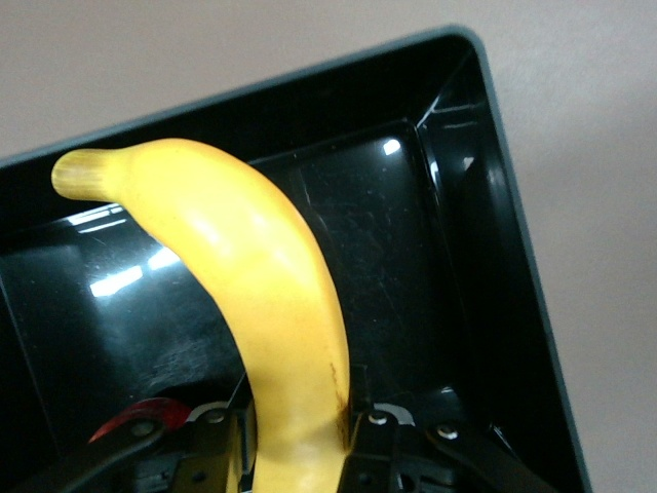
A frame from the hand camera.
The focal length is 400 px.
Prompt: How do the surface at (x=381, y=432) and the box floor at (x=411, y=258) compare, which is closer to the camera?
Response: The surface at (x=381, y=432).

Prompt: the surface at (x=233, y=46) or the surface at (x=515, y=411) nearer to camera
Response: The surface at (x=515, y=411).

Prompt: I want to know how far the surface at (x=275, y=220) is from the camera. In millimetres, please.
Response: Approximately 123 millimetres.

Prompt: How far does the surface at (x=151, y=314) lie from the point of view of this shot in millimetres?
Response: Approximately 268 millimetres.

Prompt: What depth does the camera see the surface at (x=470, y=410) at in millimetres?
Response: Approximately 267 millimetres.

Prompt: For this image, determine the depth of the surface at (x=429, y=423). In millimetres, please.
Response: Approximately 268 millimetres.

